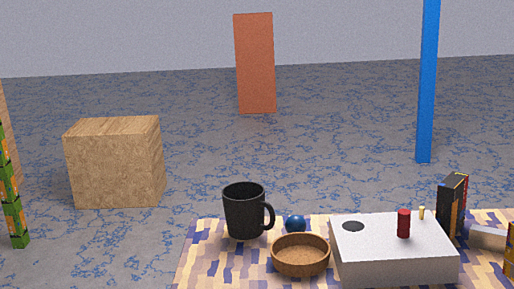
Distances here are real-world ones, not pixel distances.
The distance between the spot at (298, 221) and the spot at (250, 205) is 0.092 m.
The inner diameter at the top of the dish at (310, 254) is 0.094 m.
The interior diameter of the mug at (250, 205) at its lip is 0.075 m.
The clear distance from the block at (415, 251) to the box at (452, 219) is 0.007 m.
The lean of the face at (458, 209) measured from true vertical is 0 deg.
